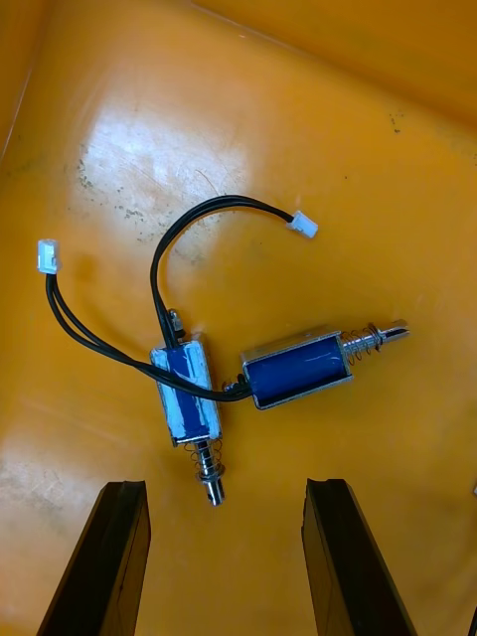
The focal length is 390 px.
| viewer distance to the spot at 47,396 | 13 centimetres. |
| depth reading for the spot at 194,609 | 14 centimetres. |
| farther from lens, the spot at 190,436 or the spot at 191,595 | The spot at 191,595. |
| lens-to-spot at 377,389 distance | 13 centimetres. |
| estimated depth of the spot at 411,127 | 12 centimetres. |
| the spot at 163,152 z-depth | 12 centimetres. |
